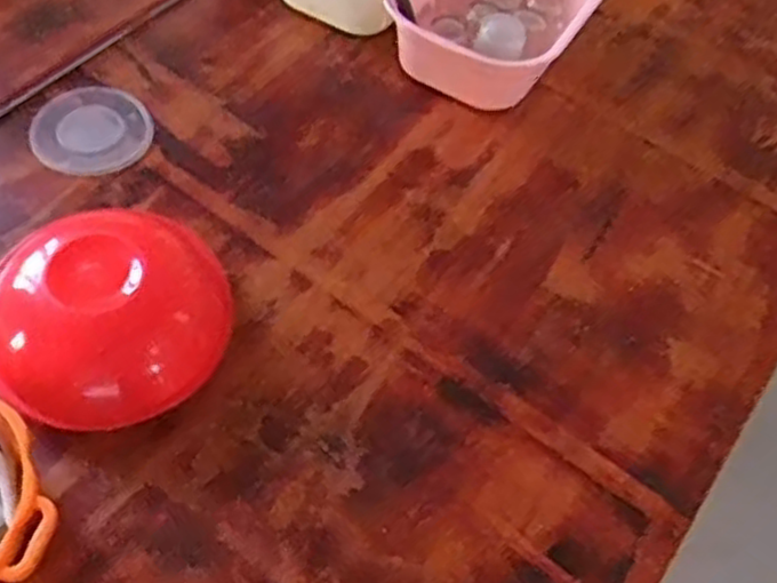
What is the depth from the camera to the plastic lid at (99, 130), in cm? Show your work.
Edges: (28, 131), (155, 130)
Real size parallel to the image plane ~ 15.6 cm
Size in pixels = sqrt((155 - 28)**2 + (131 - 130)**2) = 127 px
Focal length ~ 850 px
Distance from the camera = focal length * real size / size in pixels = 850 * 15.6 / 127 = 104.4 cm
